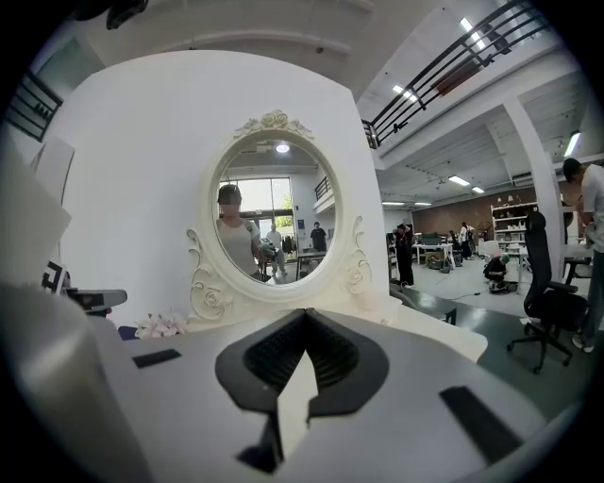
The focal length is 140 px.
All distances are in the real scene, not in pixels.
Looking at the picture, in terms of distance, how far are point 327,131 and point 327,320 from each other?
0.71m

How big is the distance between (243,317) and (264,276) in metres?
0.15

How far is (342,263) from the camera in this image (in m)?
0.50

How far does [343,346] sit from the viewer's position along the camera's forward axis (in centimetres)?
6.5

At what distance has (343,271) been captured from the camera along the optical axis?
499 millimetres

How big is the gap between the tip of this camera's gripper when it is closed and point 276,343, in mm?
37

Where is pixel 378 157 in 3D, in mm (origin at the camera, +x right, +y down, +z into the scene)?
(1487, -1671, 2407)

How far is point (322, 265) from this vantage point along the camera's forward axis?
0.50m

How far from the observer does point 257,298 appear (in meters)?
0.42

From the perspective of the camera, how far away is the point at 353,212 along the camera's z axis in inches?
20.39

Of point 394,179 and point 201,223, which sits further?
point 394,179

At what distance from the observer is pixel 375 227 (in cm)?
57.7

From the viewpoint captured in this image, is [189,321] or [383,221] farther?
[383,221]

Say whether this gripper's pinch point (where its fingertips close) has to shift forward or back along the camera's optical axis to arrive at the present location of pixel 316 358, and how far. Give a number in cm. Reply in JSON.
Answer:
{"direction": "back", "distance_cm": 2.0}

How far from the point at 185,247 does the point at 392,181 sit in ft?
13.42

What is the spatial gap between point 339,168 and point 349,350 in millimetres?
575

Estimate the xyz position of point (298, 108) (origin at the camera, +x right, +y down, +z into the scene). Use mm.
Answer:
(-25, -617, 518)

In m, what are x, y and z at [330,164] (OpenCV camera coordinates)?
(0.101, -0.289, 0.497)

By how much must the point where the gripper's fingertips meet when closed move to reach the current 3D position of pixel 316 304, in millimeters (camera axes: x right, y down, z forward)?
(51, 168, 366)

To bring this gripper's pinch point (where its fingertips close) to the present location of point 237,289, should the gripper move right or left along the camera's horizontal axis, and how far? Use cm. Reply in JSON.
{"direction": "left", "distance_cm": 20.0}

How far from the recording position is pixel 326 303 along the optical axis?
1.577ft

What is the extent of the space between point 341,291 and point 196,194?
1.978 ft

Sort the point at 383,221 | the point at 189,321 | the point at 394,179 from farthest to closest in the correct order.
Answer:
the point at 394,179, the point at 383,221, the point at 189,321

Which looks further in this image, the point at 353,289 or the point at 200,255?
the point at 353,289

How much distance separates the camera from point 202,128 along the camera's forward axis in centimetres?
41.0

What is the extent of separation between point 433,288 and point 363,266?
362.3 centimetres

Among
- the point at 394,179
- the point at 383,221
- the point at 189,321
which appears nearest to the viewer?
the point at 189,321
